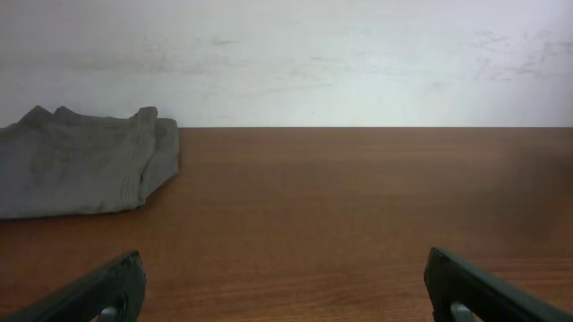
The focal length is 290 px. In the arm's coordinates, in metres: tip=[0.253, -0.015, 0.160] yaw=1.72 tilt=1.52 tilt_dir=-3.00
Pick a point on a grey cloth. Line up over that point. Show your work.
Grey cloth: pixel (86, 165)
Going straight down, the gripper lands: below the picture
Gap right in the picture ≈ -0.283 m
Gap up in the picture ≈ 0.293 m
Picture right, in the arm's axes = (cos(yaw), sin(yaw)) = (cos(1.72), sin(1.72)) = (-0.149, 0.989)
Picture up, in the arm's axes = (-sin(yaw), cos(yaw)) = (-0.989, -0.149)
Move = gap right × picture right + gap up × picture up = -0.283 × (-0.149, 0.989) + 0.293 × (-0.989, -0.149) = (-0.248, -0.324) m
New position = tip + move = (0.253, -0.015) + (-0.248, -0.324) = (0.005, -0.339) m
Length of the move = √((-0.248)² + (-0.324)²) = 0.408 m
Lined up already (within 0.02 m)? 0.408 ≥ 0.02, so no
